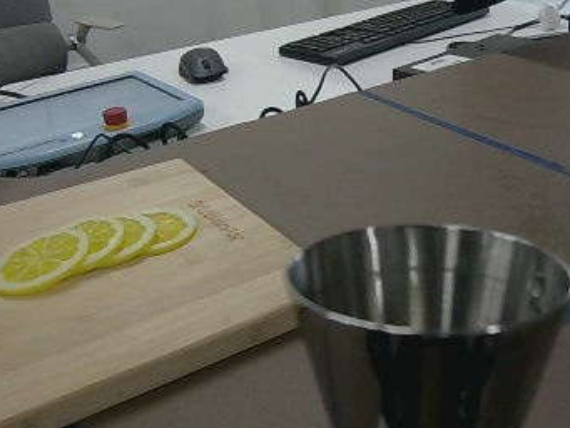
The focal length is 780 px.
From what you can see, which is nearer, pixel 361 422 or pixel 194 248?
pixel 361 422

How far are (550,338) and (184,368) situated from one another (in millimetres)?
256

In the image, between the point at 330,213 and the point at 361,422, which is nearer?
the point at 361,422

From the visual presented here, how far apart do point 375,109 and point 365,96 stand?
44 mm

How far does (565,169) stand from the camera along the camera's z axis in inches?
23.11

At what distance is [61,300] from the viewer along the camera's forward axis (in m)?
0.453

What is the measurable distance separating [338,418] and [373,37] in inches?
46.77

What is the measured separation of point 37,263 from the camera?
0.479 meters

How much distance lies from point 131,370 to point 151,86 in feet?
2.565

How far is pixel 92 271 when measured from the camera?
47.8 centimetres

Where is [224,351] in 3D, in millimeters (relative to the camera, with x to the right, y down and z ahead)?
(-30, 71, 414)

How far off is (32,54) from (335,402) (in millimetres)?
2236

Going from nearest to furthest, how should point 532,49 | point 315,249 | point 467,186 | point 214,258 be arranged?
point 315,249 → point 214,258 → point 467,186 → point 532,49

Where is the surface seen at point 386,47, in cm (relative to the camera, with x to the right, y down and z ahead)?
(17.5, -28.6, 131.3)

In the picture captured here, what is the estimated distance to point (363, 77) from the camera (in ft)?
3.879

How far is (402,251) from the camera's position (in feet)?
0.753

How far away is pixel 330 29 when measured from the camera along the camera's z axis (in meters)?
1.451

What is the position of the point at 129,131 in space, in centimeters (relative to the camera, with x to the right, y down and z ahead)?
(-18.8, -10.2, 96.8)

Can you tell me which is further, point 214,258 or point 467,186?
point 467,186

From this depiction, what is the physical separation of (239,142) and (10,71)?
1714 millimetres

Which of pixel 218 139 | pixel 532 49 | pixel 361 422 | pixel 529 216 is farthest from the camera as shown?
pixel 532 49

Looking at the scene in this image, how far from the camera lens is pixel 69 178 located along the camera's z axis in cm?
64.6

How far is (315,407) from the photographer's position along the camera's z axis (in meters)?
0.378
